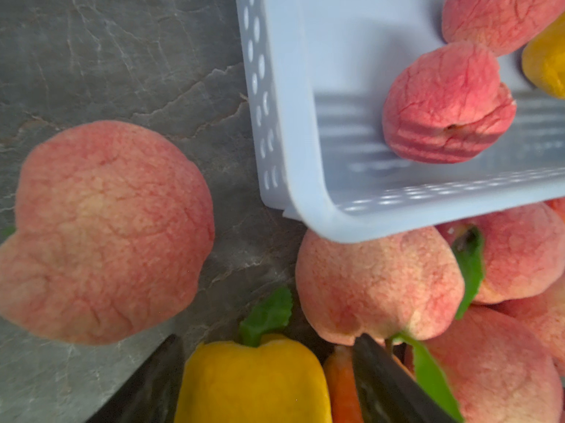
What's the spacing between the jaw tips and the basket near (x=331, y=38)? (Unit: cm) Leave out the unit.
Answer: 16.7
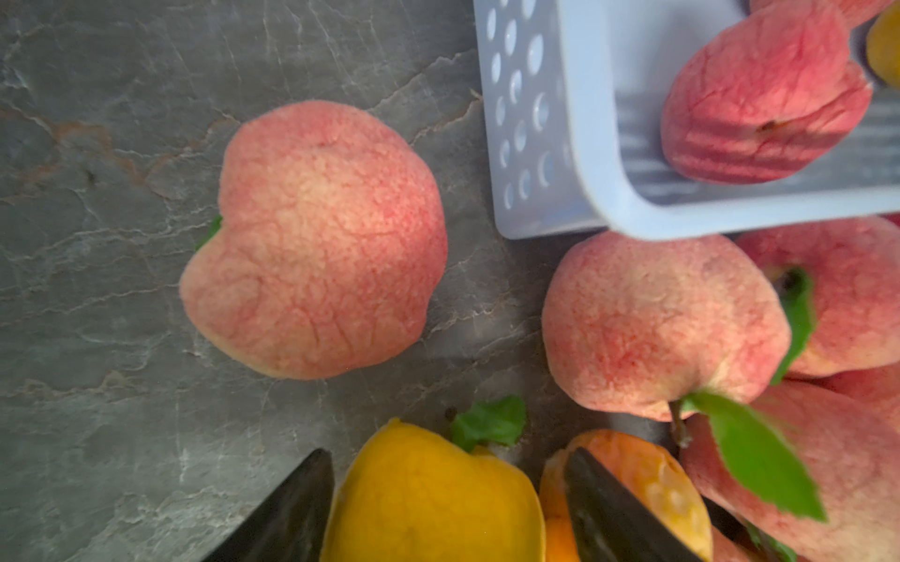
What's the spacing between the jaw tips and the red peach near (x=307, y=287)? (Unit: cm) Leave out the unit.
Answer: 6.4
